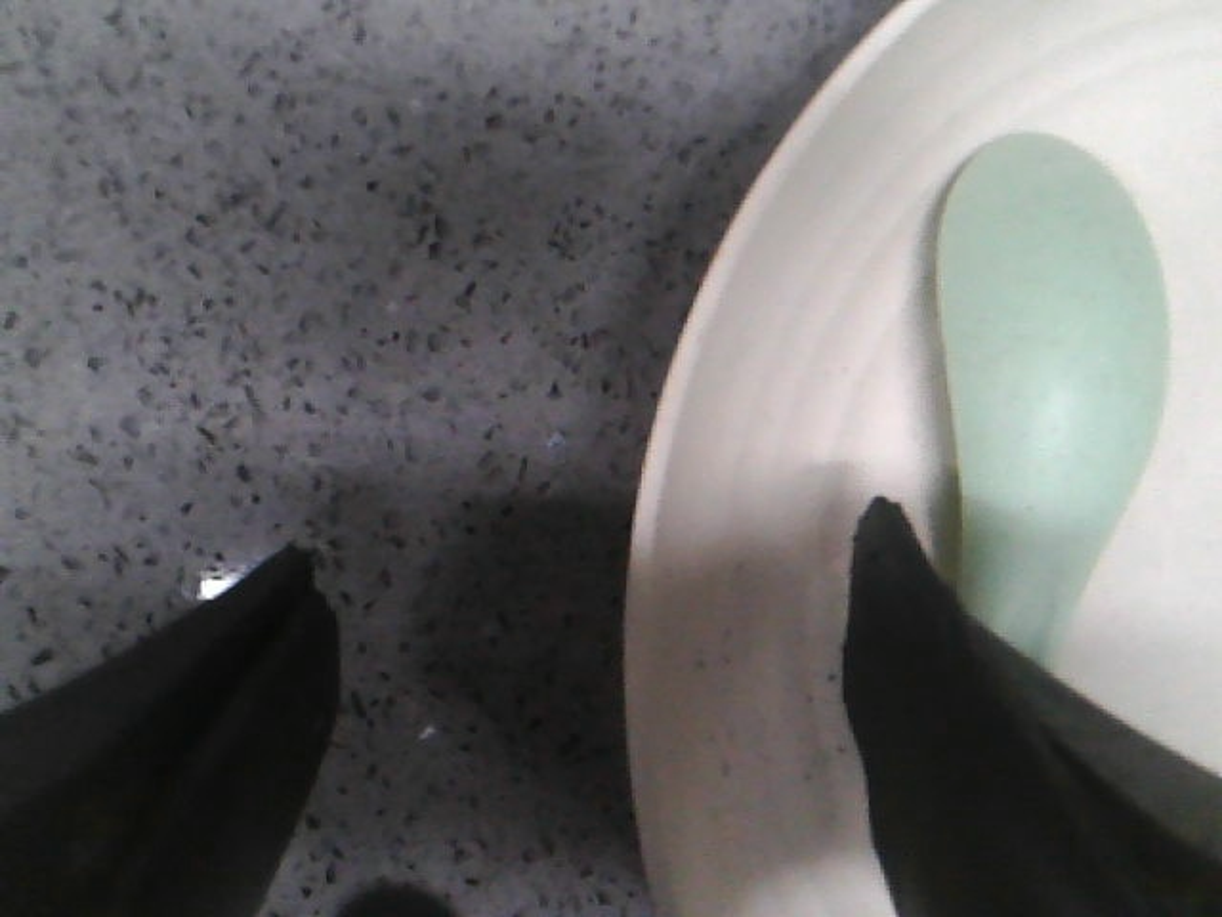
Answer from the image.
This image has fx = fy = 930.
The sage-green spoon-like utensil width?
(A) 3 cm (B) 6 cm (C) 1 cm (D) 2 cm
A
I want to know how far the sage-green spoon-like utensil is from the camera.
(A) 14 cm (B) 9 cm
A
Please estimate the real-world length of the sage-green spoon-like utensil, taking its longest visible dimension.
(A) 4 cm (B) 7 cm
B
